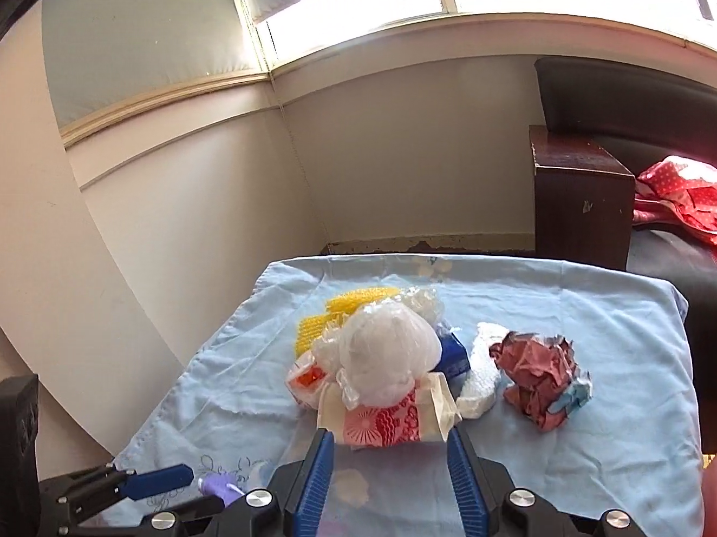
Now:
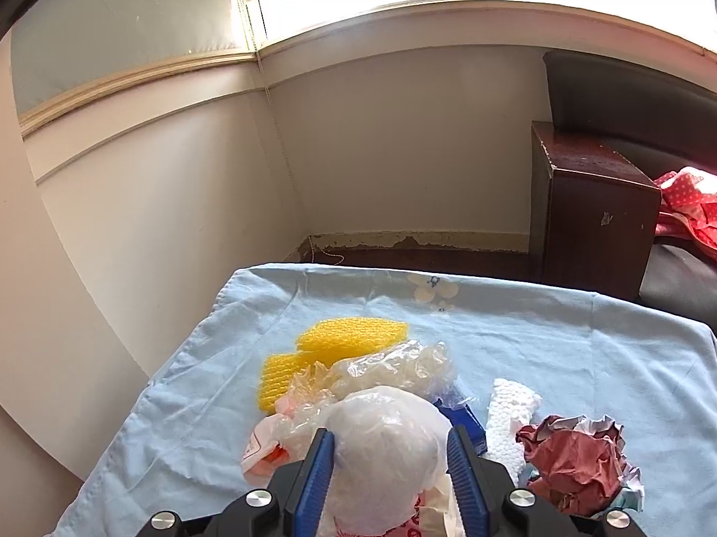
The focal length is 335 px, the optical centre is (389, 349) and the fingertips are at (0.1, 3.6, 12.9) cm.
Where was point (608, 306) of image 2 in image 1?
[575, 269]
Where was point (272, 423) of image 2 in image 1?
[309, 353]
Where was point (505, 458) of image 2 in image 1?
[484, 373]
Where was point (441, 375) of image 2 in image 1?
[432, 308]
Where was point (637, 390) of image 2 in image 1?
[598, 330]
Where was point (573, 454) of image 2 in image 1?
[528, 355]
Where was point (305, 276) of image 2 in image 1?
[330, 263]
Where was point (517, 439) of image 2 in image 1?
[491, 355]
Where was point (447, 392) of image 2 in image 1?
[437, 324]
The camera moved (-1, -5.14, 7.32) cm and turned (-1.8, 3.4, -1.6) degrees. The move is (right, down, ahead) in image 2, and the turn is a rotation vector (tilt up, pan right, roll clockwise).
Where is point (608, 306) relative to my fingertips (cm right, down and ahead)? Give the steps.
Match in image 1: (575, 269)
Lens distortion: too large to triangulate
Depth ≈ 24.5 cm
Right of the camera ≈ 19.2 cm
Down from the camera ≈ -3.8 cm
Offset = (right, down, depth) − fingertips = (19.2, -3.8, 24.5) − (0.1, 3.6, 12.9) = (19.1, -7.4, 11.6) cm
Would closing now pinch that exact spot? no
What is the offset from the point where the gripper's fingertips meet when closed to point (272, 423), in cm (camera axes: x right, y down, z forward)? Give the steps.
Match in image 1: (309, 353)
Lens distortion: small
Without the rotation = (309, 353) rotated by (1.8, -3.4, 1.6) degrees = (288, 340)
Disparity in y = 340 − 423 = -83 px
Pixels from centre = 340 − 349 = -9 px
Depth = (focal length × move down − pixels from centre × move ahead) ÷ disparity = (335 × (-5.14) − (-9) × 7.32) ÷ (-83) = (-1721.9 − (-65.88)) ÷ (-83) = -1656.02 ÷ (-83) = 20.0 cm
Right of the camera ≈ -7.4 cm
Down from the camera ≈ 4.7 cm
Offset = (right, down, depth) − fingertips = (-7.4, 4.7, 20.0) − (0.1, 3.6, 12.9) = (-7.5, 1.1, 7.1) cm
Would closing now pinch that exact spot? no
